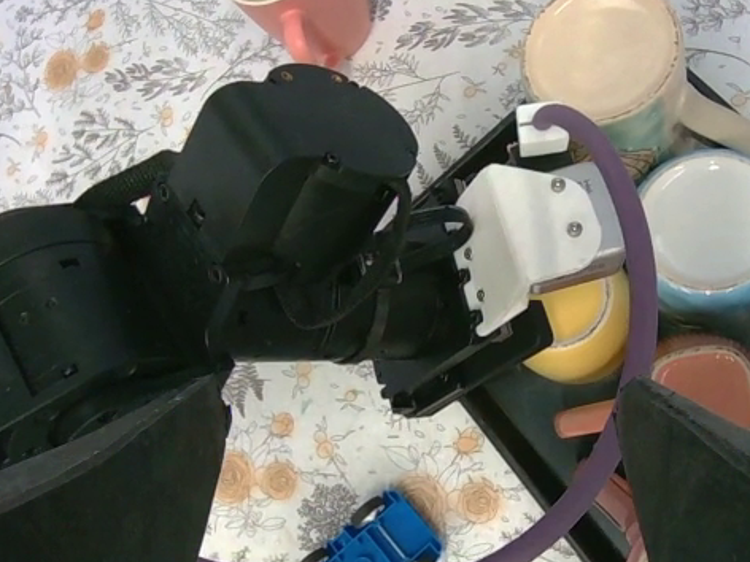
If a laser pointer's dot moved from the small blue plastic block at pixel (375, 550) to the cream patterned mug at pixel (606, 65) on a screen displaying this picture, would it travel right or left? Right
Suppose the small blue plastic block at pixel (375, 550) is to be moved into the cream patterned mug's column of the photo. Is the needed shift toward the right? Yes
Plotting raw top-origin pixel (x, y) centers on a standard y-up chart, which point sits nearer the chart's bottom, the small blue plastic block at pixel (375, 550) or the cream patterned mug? The cream patterned mug
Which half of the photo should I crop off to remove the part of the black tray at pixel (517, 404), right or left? Right
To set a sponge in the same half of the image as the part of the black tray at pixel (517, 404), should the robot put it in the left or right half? Right
